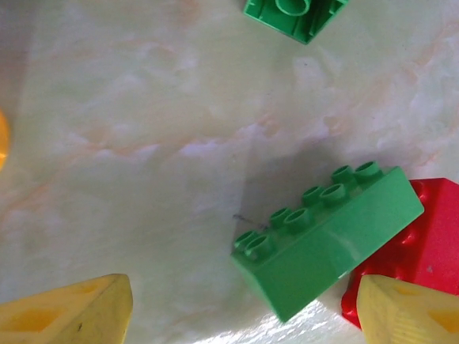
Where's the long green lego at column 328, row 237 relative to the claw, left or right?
right

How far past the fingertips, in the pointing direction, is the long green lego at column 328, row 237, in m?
0.008

